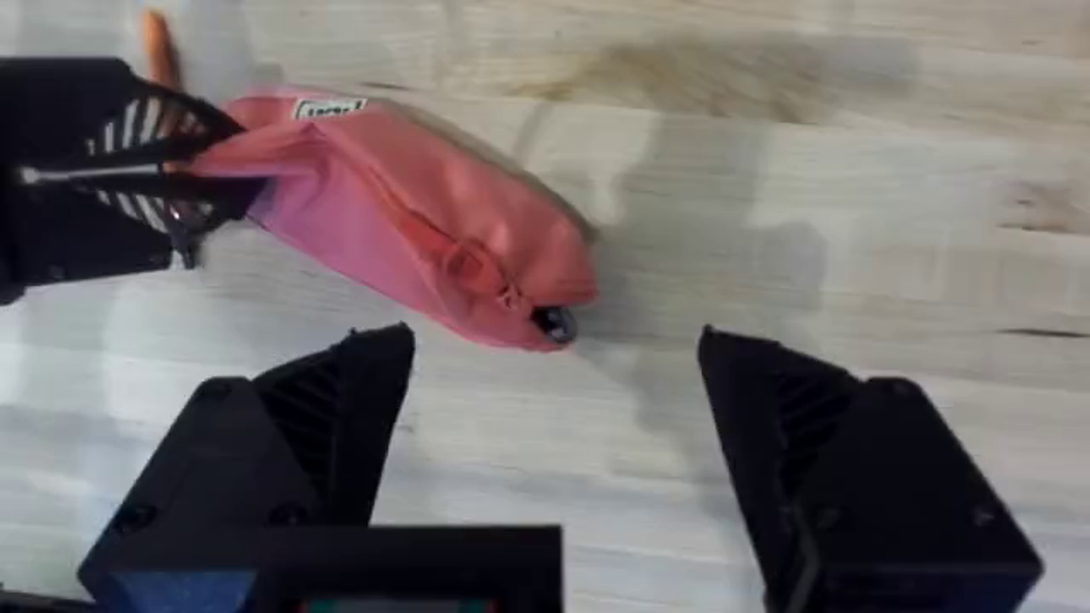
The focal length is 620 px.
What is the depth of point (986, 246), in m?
0.353
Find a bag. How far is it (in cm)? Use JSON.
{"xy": [384, 201], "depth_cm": 28.5}
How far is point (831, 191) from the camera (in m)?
0.351
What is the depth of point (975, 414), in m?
0.379
